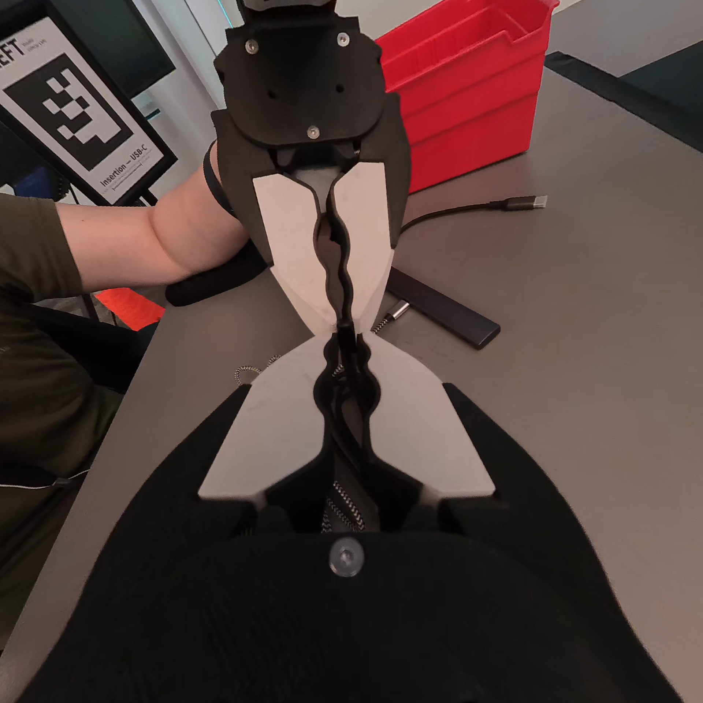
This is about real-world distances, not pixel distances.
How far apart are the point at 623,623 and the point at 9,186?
219.0cm

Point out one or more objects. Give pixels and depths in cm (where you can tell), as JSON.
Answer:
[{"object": "red bin", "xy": [475, 95], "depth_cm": 25.7}, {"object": "grey table", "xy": [570, 342], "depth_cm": 18.3}, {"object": "braided black-and-white cable", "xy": [395, 310]}, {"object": "black usb-c cable", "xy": [344, 331]}]

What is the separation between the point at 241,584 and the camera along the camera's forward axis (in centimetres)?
4.7

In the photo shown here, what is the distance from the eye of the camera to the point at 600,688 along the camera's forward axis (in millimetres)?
38

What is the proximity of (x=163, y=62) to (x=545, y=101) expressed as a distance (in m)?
1.280

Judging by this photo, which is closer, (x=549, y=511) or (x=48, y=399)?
(x=549, y=511)

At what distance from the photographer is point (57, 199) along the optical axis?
1254mm

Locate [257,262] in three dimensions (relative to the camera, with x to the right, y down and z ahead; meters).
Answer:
(-0.118, -0.112, 0.372)

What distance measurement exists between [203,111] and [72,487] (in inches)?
103.87

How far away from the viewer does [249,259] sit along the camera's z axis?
372 millimetres

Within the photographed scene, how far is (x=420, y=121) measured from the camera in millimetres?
274

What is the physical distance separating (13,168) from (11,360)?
1594 mm

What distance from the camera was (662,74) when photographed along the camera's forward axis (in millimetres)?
282

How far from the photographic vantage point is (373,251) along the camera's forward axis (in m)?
0.145

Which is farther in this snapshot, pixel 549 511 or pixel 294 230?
pixel 294 230

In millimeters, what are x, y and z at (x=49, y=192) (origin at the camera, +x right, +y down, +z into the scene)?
(-1262, -663, 1231)

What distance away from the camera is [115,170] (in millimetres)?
692

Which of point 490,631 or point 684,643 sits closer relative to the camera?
point 490,631
